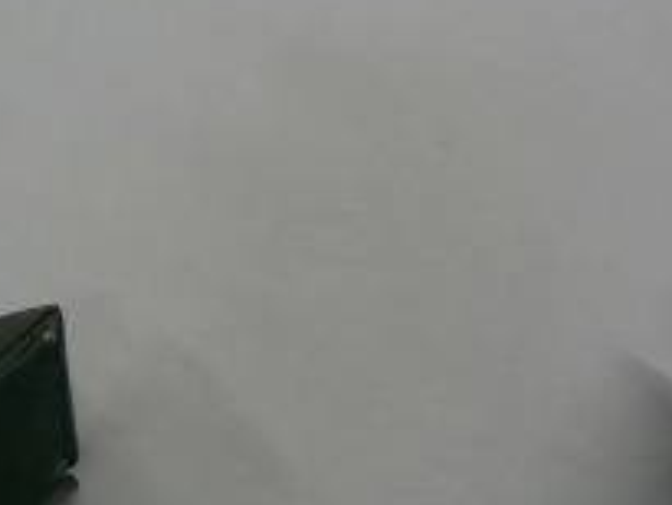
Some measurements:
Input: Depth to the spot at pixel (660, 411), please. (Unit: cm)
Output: I'd estimate 10.4 centimetres.
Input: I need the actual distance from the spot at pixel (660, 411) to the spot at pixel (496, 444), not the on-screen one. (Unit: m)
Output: Roughly 0.025 metres in a straight line.
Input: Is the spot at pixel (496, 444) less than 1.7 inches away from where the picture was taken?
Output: no
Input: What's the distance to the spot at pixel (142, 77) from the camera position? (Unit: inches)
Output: That's 5.4 inches.
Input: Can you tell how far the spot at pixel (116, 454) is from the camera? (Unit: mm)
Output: The depth is 99 millimetres.
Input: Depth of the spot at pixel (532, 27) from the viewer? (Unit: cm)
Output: About 14.4 centimetres.
